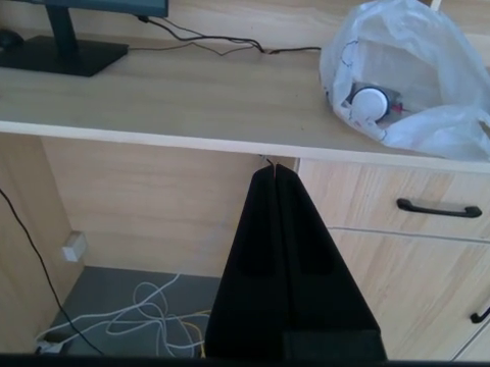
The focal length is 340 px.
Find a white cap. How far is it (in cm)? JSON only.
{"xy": [370, 102], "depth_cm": 52.4}
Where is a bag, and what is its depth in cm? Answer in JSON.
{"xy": [399, 49], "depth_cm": 64.5}
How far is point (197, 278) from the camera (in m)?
1.417
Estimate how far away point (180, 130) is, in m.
0.486
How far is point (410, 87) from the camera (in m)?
0.651
